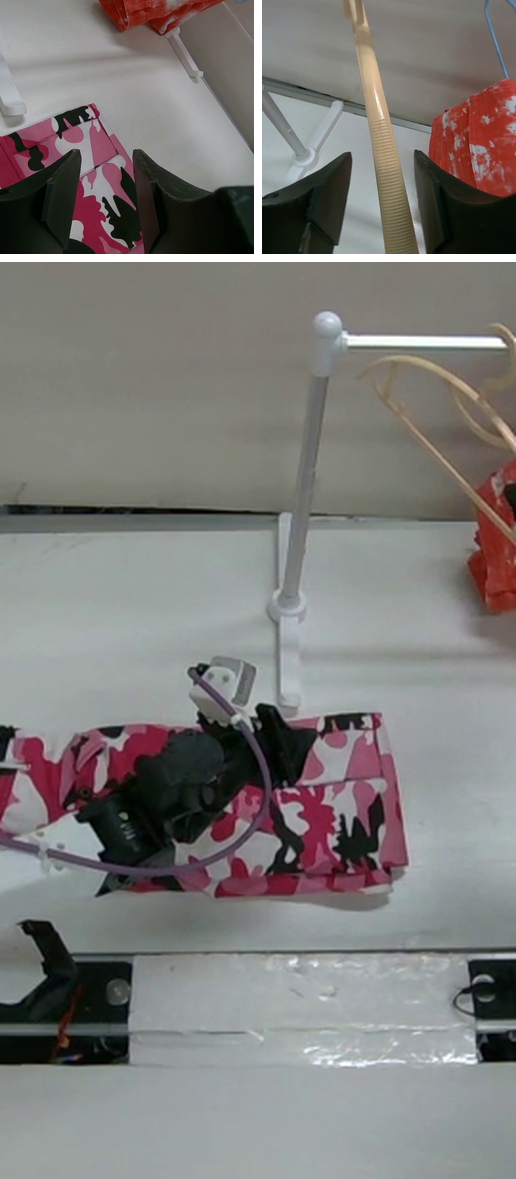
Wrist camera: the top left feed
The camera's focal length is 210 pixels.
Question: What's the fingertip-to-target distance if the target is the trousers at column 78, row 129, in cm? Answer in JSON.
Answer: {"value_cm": 18.5}

